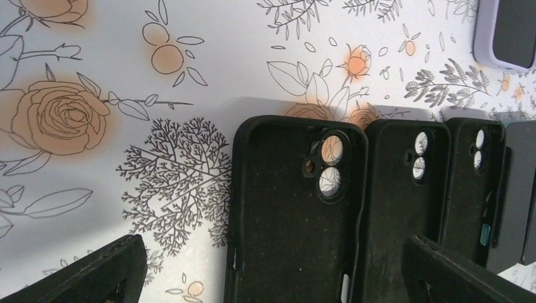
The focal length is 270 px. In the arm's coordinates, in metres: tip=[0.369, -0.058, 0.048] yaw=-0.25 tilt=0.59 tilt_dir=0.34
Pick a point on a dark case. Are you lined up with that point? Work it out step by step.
Dark case: at (292, 227)
Where the gripper would land: (239, 220)
Gap right in the picture ≈ 0.031 m
Gap up in the picture ≈ -0.012 m
Picture right, in the arm's axes = (cos(yaw), sin(yaw)) = (cos(-0.25), sin(-0.25)) = (0.969, -0.247)
Picture up, in the arm's axes = (-sin(yaw), cos(yaw)) = (0.247, 0.969)
Move = gap right × picture right + gap up × picture up = 0.031 × (0.969, -0.247) + (-0.012) × (0.247, 0.969) = (0.027, -0.019) m
Goal = tip + move = (0.369, -0.058) + (0.027, -0.019) = (0.396, -0.077) m
Length of the move = √(0.027² + (-0.019)²) = 0.033 m
Lined up (within 0.02 m)? 0.033 ≥ 0.02, so no
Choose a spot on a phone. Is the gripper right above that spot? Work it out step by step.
Phone: at (505, 31)
Where the gripper would land: (239, 220)
Gap right in the picture ≈ 0.215 m
Gap up in the picture ≈ 0.108 m
Picture right, in the arm's axes = (cos(yaw), sin(yaw)) = (cos(-0.25), sin(-0.25)) = (0.969, -0.247)
Picture up, in the arm's axes = (-sin(yaw), cos(yaw)) = (0.247, 0.969)
Move = gap right × picture right + gap up × picture up = 0.215 × (0.969, -0.247) + 0.108 × (0.247, 0.969) = (0.235, 0.052) m
Goal = tip + move = (0.369, -0.058) + (0.235, 0.052) = (0.604, -0.006) m
Length of the move = √(0.235² + 0.052²) = 0.241 m
Lined up (within 0.02 m)? 0.241 ≥ 0.02, so no
